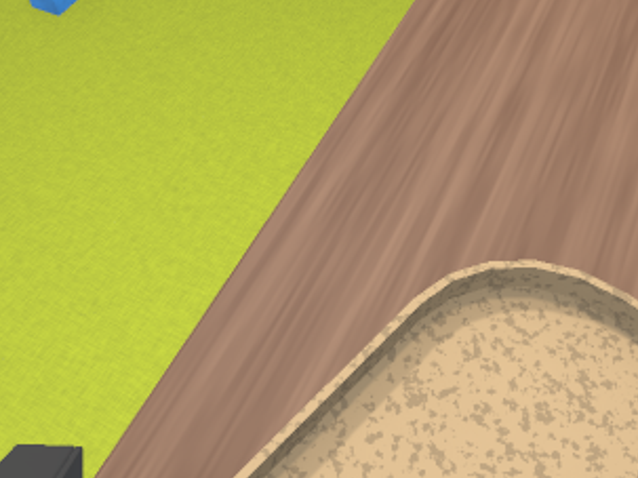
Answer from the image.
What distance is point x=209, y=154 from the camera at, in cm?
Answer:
153.4cm
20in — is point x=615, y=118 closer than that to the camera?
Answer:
yes
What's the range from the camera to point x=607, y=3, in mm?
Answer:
386mm
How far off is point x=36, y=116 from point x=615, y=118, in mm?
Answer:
1525mm
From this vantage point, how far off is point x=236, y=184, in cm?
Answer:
148.4cm
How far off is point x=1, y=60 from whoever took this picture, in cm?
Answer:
173.6cm
